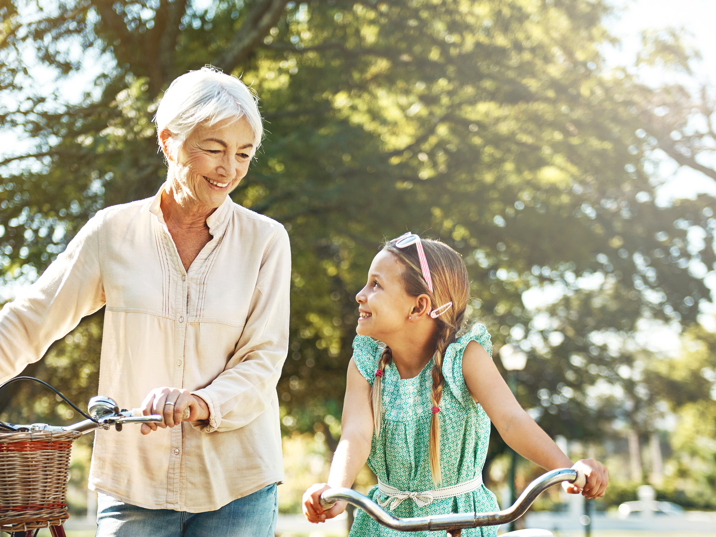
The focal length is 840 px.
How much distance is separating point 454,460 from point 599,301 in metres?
16.4

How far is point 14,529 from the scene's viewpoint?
2.02m

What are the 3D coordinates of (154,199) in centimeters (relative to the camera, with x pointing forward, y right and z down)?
(262, -65, -22)

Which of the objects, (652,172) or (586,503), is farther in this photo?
(586,503)

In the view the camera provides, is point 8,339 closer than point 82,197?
Yes

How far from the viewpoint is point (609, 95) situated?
12.0 metres

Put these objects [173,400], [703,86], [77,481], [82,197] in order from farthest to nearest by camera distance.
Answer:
[77,481], [703,86], [82,197], [173,400]

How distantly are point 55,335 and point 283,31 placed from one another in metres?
9.67

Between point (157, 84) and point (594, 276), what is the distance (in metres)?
8.35

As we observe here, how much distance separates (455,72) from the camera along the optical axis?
11485 millimetres

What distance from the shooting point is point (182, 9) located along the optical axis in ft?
36.4

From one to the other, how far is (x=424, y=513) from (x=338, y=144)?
344 inches

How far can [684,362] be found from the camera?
3329 cm

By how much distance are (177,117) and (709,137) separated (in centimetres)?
1349

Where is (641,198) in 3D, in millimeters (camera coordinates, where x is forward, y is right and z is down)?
(14272, 4750, -1178)

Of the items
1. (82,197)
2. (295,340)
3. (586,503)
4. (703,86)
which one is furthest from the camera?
(586,503)

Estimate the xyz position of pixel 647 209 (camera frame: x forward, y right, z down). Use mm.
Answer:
(14316, 4859, -999)

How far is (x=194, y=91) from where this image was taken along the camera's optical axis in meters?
2.45

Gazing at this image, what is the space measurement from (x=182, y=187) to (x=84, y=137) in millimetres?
6524

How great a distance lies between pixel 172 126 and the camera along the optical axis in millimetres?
2476

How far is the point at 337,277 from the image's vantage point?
1672 centimetres

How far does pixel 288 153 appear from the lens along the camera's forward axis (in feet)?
35.9
